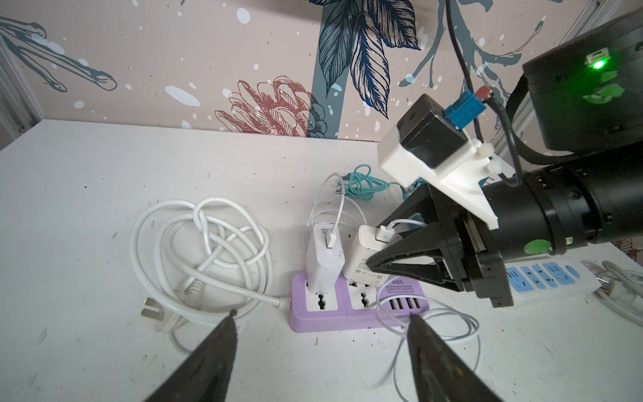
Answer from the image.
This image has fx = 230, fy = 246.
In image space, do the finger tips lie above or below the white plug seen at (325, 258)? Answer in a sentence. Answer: In the photo, the finger tips are below the white plug seen at (325, 258).
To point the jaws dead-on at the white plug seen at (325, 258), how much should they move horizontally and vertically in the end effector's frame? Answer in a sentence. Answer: The alignment correction needed for the white plug seen at (325, 258) in the gripper frame is 0.5 cm right and 6.0 cm down.
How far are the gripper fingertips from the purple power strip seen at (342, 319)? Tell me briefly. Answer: My estimate: 15.7 cm.
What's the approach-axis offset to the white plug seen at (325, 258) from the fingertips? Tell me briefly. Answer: Roughly 10.7 cm ahead of the tips.
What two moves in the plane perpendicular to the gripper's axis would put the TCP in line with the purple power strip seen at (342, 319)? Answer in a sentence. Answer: To center the purple power strip seen at (342, 319) on the tool axis, the gripper moves 2.4 cm right and 12.4 cm down.
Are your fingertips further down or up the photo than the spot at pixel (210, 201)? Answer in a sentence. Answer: In the photo, the fingertips appear further down.
